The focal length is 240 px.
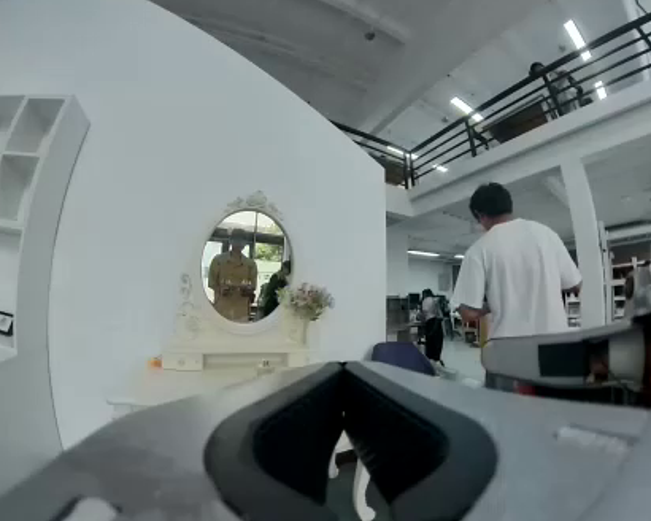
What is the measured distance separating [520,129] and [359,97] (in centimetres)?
358.4

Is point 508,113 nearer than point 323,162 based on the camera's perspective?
No

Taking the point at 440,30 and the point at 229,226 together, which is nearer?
the point at 229,226

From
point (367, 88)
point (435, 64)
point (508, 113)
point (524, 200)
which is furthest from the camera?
point (367, 88)

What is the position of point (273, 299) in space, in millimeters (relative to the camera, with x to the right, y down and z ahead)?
(-263, 201, 1214)

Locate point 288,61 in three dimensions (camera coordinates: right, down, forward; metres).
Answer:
(-0.808, -4.091, 3.966)

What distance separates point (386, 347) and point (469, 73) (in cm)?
511.0

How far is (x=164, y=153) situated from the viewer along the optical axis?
101.9cm

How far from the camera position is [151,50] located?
0.980 metres

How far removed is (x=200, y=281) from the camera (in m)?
1.057

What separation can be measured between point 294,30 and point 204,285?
15.976 ft

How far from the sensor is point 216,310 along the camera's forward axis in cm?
108.3

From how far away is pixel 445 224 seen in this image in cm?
447.9

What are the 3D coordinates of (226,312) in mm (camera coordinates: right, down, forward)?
(-475, 253, 1110)

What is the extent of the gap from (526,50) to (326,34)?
3721mm

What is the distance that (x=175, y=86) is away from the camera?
1048 mm

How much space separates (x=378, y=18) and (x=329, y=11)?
2.842 feet

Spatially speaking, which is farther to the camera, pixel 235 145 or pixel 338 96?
pixel 338 96

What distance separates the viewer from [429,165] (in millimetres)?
3645

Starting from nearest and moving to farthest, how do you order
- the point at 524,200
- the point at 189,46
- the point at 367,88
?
the point at 189,46, the point at 524,200, the point at 367,88

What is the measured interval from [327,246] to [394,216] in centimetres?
245.7

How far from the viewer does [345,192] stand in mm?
1468

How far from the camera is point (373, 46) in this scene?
3.489m
